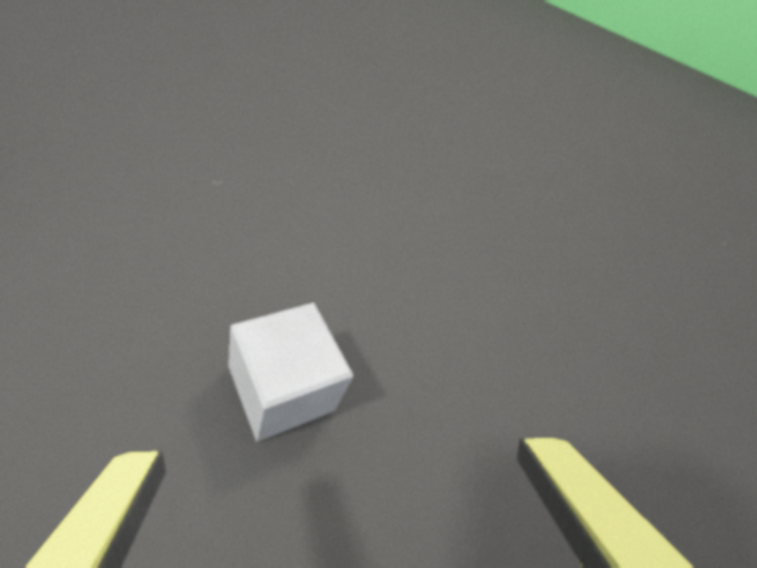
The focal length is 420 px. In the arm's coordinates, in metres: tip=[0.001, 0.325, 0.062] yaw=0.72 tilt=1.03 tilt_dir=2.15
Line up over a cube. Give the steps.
Cube: at (286, 369)
Going straight down, the gripper lands at: (288, 530)
Error right in the picture ≈ -0.006 m
Error up in the picture ≈ 0.037 m
Picture right, in the arm's axes = (cos(yaw), sin(yaw)) = (cos(0.72), sin(0.72)) = (0.752, 0.659)
Picture up, in the arm's axes = (-sin(yaw), cos(yaw)) = (-0.659, 0.752)
Move = error right * picture right + error up * picture up = -0.006 * (0.752, 0.659) + 0.037 * (-0.659, 0.752) = (-0.029, 0.024) m
New position = tip + move = (0.001, 0.325) + (-0.029, 0.024) = (-0.028, 0.349) m
Length of the move = sqrt((-0.029)^2 + 0.024^2) = 0.038 m
Lined up to begin with (within 0.02 m)? 0.038 >= 0.02, so no
